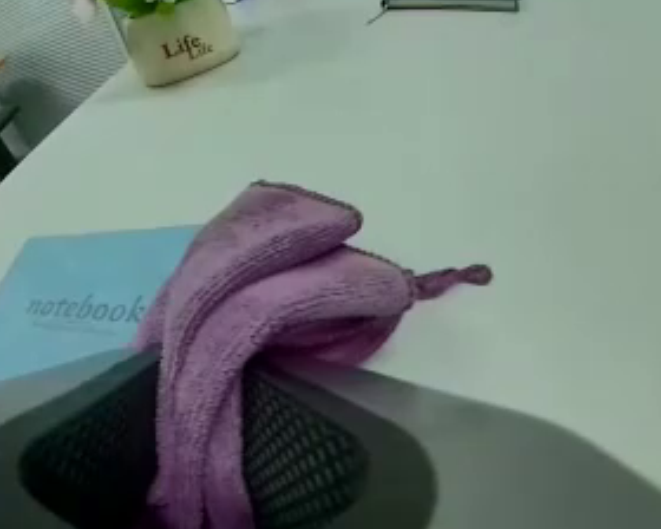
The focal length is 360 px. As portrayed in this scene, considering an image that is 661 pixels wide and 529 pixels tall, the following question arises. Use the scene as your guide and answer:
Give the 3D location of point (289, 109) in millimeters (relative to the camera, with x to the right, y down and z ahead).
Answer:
(-26, -114, 252)

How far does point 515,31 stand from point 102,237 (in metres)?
0.39

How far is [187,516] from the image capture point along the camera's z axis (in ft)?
0.32

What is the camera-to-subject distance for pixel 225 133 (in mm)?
242

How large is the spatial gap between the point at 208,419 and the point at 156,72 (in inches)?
13.89

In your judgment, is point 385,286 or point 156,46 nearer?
point 385,286

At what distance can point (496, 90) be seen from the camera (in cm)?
23.8

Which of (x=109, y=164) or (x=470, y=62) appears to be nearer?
(x=109, y=164)

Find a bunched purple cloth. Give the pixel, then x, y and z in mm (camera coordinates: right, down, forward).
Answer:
(253, 296), at (-21, 9, 99)

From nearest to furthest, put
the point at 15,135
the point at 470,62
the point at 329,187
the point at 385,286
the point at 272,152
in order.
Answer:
1. the point at 385,286
2. the point at 329,187
3. the point at 272,152
4. the point at 470,62
5. the point at 15,135

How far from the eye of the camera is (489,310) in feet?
0.48

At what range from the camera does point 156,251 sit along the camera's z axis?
0.534ft

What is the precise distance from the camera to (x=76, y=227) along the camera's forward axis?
7.47 inches

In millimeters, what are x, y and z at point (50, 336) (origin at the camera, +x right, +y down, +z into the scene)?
(-124, 41, 133)

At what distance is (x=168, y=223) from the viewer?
0.19 metres

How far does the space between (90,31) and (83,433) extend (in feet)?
5.97

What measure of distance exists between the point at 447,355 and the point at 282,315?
0.228 feet

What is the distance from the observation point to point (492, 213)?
174 millimetres
